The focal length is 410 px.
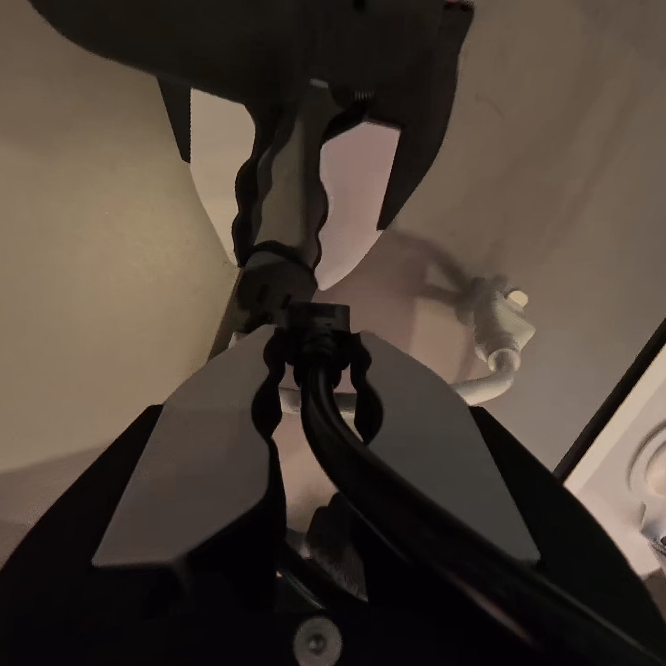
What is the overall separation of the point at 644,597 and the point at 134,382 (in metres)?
0.238

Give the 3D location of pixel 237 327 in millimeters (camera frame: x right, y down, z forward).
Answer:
(-50, -2, 214)

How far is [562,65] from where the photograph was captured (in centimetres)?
23.2

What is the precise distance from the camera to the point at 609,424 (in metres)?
0.314

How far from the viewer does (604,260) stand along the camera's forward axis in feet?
0.897

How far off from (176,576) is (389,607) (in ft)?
0.106

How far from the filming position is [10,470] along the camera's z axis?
234 millimetres

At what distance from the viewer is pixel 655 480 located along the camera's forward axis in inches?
13.04

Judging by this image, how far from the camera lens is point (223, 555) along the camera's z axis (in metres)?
0.064

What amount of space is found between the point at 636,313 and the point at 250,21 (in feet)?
1.072

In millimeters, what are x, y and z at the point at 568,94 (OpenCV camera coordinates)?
(128, -129, 237)

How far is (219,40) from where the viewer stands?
0.173 feet

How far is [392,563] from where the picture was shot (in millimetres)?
70

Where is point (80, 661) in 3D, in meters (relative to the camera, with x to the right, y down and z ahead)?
(-0.030, 0.039, 0.046)

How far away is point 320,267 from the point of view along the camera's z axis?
0.192m
